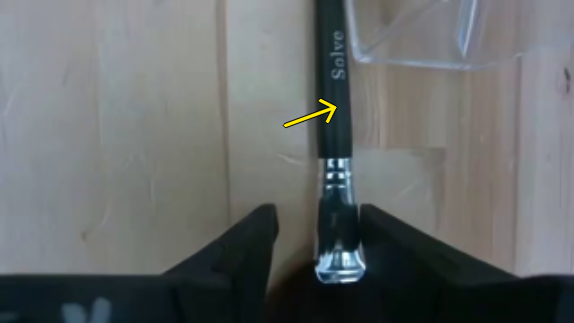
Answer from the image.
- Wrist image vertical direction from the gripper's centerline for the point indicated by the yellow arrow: up
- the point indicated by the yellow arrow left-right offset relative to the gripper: right by 0.004 m
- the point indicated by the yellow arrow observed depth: 0.092 m
